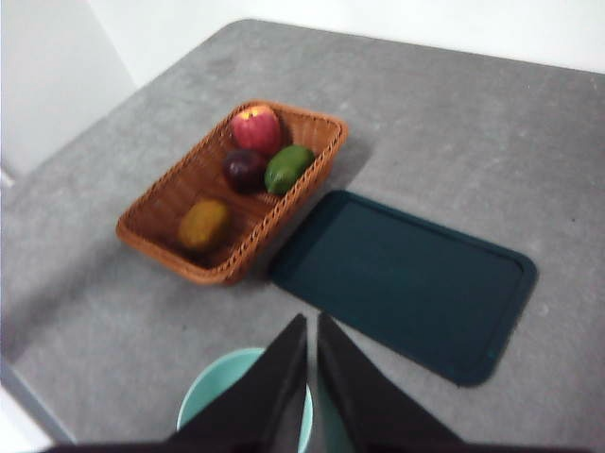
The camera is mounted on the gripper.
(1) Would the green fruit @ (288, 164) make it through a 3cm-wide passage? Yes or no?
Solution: No.
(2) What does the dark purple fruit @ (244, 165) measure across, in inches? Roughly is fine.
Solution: 2in.
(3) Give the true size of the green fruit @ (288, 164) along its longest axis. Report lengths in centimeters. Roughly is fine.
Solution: 7cm.
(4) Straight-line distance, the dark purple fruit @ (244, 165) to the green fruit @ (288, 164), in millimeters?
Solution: 59mm.
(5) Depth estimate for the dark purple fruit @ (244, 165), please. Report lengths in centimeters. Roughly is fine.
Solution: 55cm.
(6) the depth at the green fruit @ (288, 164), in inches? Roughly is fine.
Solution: 21in.
